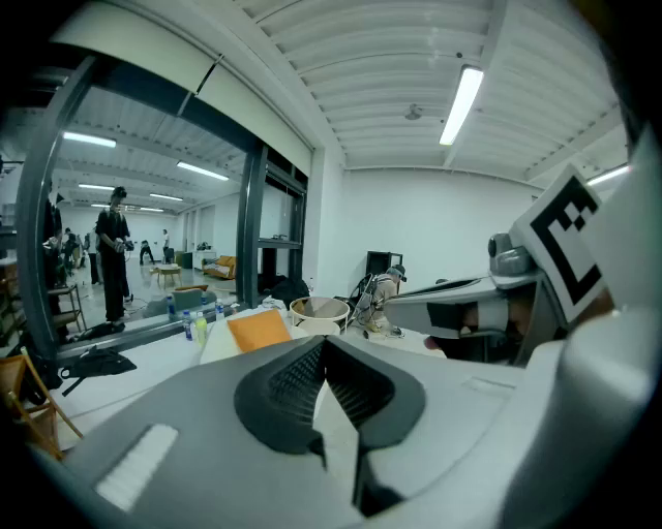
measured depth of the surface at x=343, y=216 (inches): 120.0
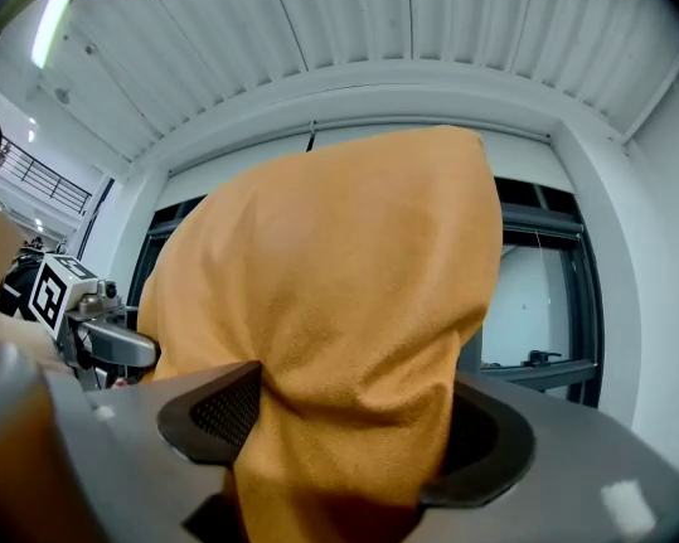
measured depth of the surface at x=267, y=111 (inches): 41.0
